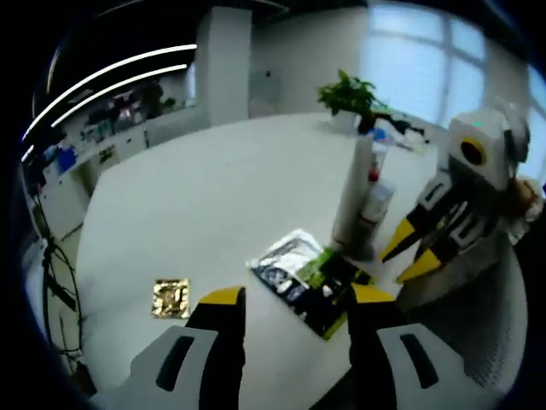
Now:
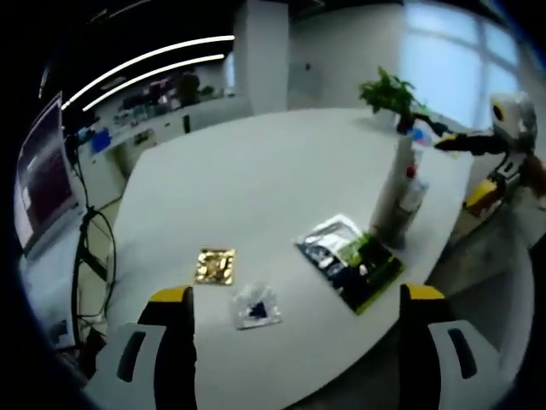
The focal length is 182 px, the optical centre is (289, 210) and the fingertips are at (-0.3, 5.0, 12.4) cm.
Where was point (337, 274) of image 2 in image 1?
[298, 298]
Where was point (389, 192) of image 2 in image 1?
[349, 202]
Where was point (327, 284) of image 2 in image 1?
[287, 311]
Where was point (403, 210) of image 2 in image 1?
[367, 220]
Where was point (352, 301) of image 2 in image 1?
[318, 326]
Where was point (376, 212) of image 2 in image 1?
[337, 224]
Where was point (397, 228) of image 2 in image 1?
[363, 240]
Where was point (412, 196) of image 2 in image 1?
[376, 206]
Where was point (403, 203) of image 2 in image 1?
[366, 213]
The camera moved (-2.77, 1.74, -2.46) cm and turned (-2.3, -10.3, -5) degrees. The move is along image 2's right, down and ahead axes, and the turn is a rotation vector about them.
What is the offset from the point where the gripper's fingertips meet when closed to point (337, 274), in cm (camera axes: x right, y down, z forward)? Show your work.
Same point in image 1: (298, 298)
Lens distortion: too large to triangulate
Depth by eye ~ 24.3 cm
Right of the camera ~ 6.8 cm
Down from the camera ~ 9.2 cm
Offset = (right, down, depth) - fingertips = (6.8, 9.2, 24.3) - (-0.3, 5.0, 12.4) = (7.1, 4.2, 11.9) cm
Would closing now pinch that exact spot? no
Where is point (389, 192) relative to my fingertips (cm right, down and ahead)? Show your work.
Same point in image 1: (349, 202)
Lens distortion: too large to triangulate
Depth by eye ~ 22.3 cm
Right of the camera ~ 13.8 cm
Down from the camera ~ -2.5 cm
Offset = (right, down, depth) - fingertips = (13.8, -2.5, 22.3) - (-0.3, 5.0, 12.4) = (14.1, -7.5, 9.9) cm
Would closing now pinch that exact spot? no
